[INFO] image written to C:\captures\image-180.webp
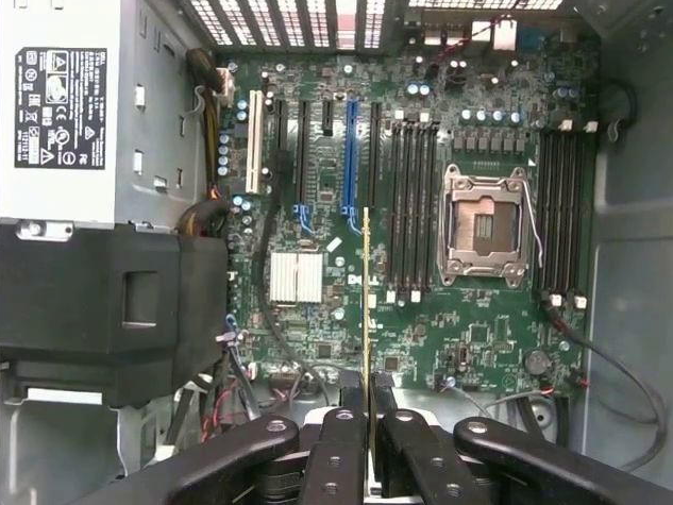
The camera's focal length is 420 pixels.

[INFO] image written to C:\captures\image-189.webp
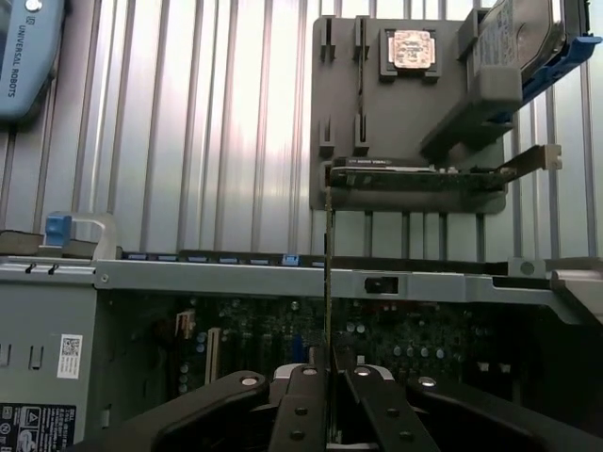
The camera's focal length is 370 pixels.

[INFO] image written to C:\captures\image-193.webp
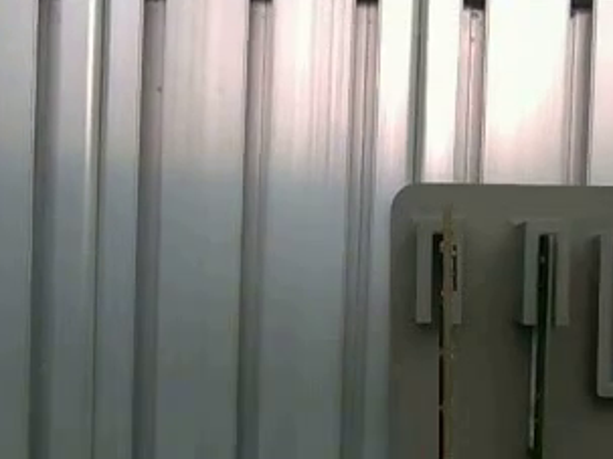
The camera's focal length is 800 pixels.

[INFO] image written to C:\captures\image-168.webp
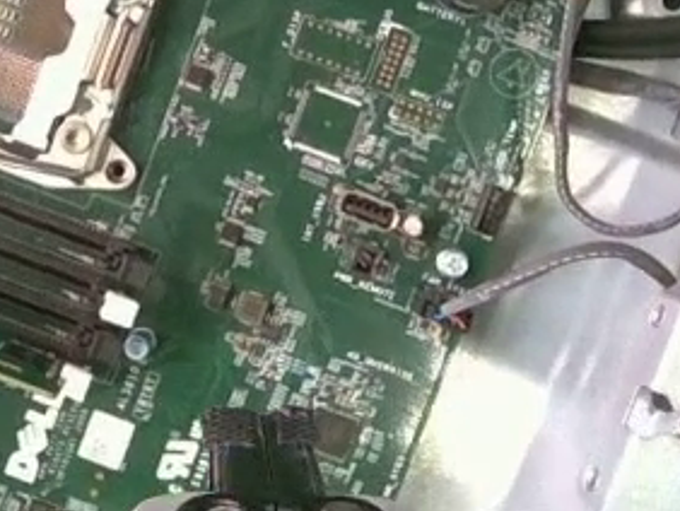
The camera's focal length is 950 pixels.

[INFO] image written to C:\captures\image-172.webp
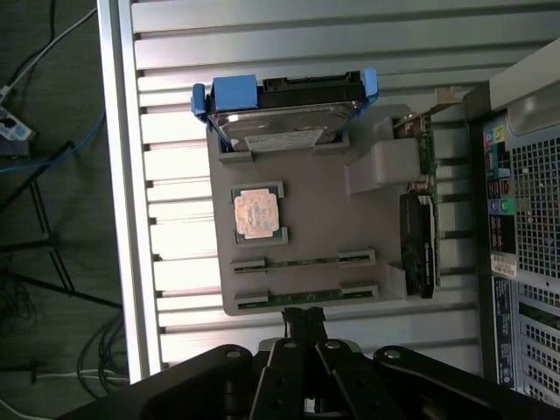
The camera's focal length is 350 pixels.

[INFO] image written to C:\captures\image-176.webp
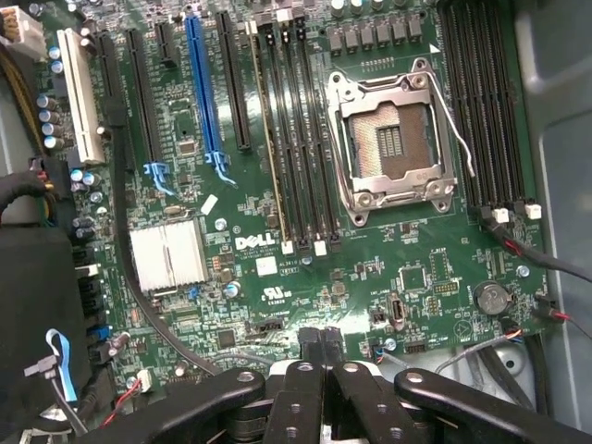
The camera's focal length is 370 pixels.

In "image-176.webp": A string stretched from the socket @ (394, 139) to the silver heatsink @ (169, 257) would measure seventeen centimetres.
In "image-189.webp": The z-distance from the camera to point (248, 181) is forty centimetres.
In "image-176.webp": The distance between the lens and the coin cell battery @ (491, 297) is twenty-four centimetres.
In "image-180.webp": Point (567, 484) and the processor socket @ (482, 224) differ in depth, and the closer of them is point (567, 484).
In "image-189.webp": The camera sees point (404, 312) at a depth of thirty-seven centimetres.
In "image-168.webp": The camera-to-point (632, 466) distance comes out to eighteen centimetres.
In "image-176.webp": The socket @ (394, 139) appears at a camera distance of twenty-four centimetres.
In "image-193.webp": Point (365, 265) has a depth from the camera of thirty centimetres.
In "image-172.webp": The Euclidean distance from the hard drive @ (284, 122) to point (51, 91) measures one hundred thirty-two centimetres.
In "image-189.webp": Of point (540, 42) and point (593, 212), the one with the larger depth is point (593, 212).
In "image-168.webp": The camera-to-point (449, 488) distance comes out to twenty-eight centimetres.
